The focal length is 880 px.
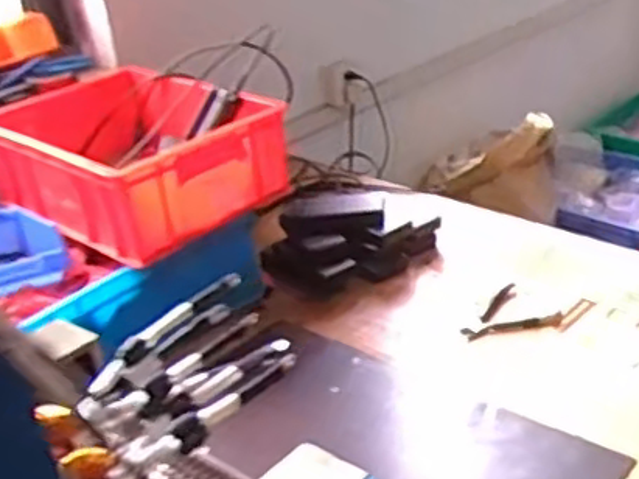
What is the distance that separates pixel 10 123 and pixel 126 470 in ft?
2.361

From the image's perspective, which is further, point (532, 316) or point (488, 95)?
point (488, 95)

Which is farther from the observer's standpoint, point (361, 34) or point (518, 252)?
point (361, 34)

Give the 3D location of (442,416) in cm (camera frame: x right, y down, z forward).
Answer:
(15.7, 22.5, 110.3)

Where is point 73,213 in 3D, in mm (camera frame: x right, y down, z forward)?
(-322, -33, 1185)

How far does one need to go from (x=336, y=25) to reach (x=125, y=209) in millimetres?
826

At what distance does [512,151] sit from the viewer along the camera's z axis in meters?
1.938

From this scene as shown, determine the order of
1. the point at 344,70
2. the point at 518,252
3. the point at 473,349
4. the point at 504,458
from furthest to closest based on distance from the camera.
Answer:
the point at 344,70 → the point at 518,252 → the point at 473,349 → the point at 504,458

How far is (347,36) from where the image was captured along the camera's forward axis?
181.4 cm

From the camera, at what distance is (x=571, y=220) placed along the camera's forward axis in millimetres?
2211

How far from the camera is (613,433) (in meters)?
1.025

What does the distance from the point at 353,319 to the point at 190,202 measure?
295mm

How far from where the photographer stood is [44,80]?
1.309m

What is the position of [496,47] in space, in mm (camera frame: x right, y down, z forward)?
(452, -489, 2221)

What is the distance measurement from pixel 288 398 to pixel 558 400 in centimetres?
35.2

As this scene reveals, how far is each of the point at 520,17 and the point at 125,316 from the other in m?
1.511

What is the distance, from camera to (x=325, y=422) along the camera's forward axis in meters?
1.129

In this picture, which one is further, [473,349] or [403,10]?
[403,10]

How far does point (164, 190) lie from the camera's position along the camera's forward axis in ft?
3.691

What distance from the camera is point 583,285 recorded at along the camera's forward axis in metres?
1.271

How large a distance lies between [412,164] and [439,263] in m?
0.691

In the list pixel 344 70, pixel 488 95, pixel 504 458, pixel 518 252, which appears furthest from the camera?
pixel 488 95

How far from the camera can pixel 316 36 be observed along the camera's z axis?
1759mm
